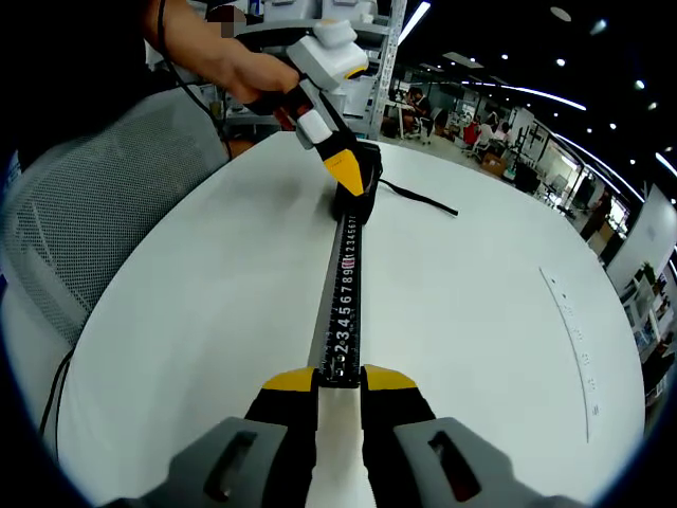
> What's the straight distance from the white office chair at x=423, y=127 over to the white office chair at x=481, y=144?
151.7 cm.
